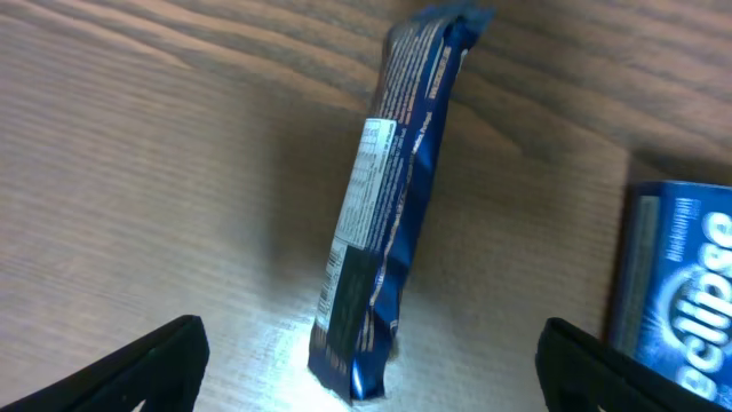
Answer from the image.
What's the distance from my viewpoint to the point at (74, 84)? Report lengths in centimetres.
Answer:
15.4 centimetres
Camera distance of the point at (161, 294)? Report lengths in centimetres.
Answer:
15.5 centimetres
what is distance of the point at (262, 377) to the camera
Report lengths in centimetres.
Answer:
15.3 centimetres
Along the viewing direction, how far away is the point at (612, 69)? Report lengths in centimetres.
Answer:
14.1 centimetres
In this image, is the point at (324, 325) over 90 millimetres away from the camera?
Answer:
yes
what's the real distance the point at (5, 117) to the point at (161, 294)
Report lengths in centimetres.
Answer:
10.1 centimetres
